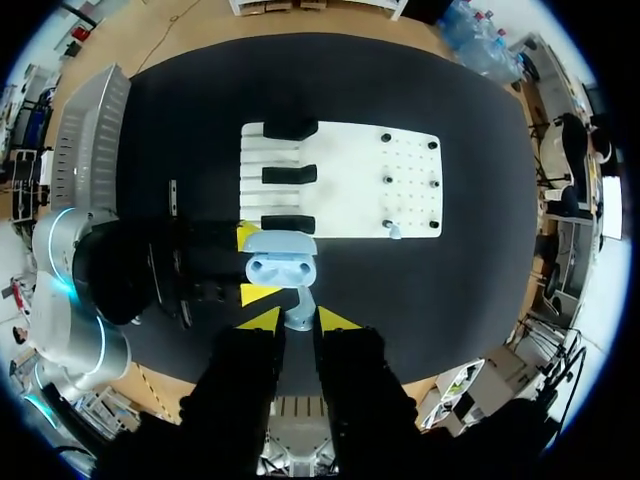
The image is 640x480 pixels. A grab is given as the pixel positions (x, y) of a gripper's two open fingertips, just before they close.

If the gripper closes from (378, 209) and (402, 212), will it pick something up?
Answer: No

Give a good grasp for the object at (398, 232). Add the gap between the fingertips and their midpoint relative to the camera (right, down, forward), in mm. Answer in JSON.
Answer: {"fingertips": [[377, 228], [400, 228]], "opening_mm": 35, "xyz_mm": [110, -7, 271]}

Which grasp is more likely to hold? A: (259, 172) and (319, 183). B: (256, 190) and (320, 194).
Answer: A

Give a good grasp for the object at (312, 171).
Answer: [[257, 178], [322, 173]]

